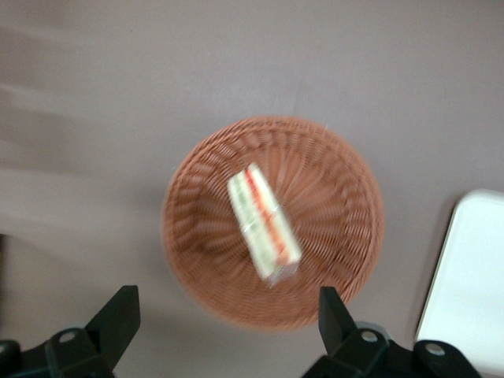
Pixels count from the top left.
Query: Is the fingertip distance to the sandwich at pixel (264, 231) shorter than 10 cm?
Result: nope
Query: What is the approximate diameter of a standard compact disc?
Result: 12 centimetres
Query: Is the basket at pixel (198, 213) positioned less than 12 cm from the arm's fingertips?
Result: nope
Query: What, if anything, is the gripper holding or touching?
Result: Nothing; its fingers are apart.
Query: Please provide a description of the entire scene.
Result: A round, reddish-brown woven basket rests on a smooth greyish surface, and inside it lies a pale, elongated item with an orange-red stripe that resembles a wrapped sandwich. Part of a white object with rounded corners is visible at the right edge. Two black gripper fingers extend into view from the bottom of the image.
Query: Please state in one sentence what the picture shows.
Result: The picture shows a round, reddish-brown woven basket containing what appears to be a wrapped sandwich, seen from above on a plain greyish surface.
